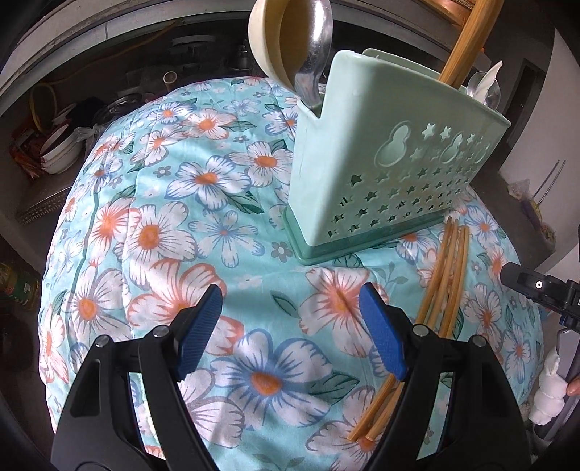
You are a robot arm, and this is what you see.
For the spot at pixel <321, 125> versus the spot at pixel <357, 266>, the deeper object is the spot at pixel <357, 266>.
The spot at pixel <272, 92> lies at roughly 28.9 cm from the camera.
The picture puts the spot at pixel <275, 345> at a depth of 12.2 cm.
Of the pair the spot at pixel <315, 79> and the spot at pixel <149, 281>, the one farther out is the spot at pixel <149, 281>.
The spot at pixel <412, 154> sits 10.3 cm from the camera.
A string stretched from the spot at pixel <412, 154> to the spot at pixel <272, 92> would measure 26.7 cm.
